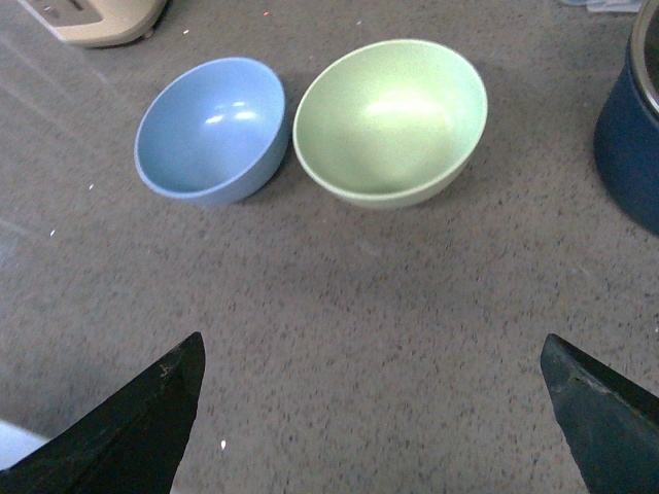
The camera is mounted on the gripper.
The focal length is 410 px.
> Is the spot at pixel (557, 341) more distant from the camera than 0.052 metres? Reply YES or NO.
YES
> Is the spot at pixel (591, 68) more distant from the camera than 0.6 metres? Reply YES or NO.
NO
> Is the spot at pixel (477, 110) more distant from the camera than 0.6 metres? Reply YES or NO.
NO
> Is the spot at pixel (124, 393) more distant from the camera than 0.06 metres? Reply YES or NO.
YES
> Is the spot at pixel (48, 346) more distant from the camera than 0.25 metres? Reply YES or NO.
YES
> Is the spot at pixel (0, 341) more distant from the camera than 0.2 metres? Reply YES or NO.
YES
